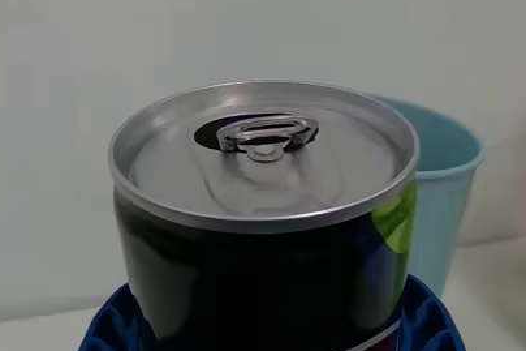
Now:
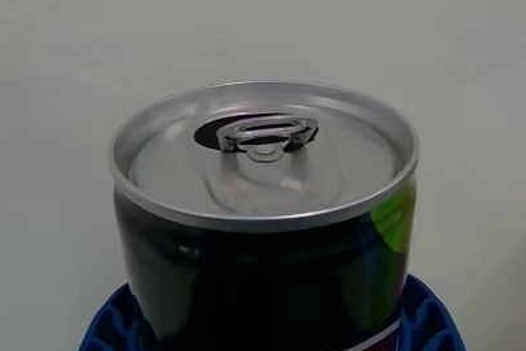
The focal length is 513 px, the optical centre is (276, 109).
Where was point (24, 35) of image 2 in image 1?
out of view
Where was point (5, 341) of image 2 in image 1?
[229, 74]
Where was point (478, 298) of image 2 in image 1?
[481, 163]
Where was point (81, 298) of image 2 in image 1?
[266, 62]
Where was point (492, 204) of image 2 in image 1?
[493, 90]
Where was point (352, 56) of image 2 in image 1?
out of view
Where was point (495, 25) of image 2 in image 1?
out of view
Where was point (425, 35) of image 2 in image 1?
out of view
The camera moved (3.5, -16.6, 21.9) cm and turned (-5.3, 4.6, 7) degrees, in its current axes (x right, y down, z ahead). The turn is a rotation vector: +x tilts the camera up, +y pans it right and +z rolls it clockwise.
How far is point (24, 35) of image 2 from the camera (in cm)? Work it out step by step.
Match in image 1: out of view, so can't triangulate
Estimated depth ~ 18.3 cm
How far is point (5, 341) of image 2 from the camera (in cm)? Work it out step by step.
Match in image 1: (229, 74)
Lens distortion: small
Corrected for the turn = (229, 74) rotated by (5.3, -4.6, -7) degrees = (179, 34)
Shift in y = 34 - 341 = -307 px
Pixels from centre = 34 - 109 = -75 px
Depth = (focal length * move down - pixels from centre * move ahead) / shift = (513 * (-16.6) - (-75) * 21.9) / (-307) = (-8515.8 - (-1642.5)) / (-307) = -6873.3 / (-307) = 22.4 cm
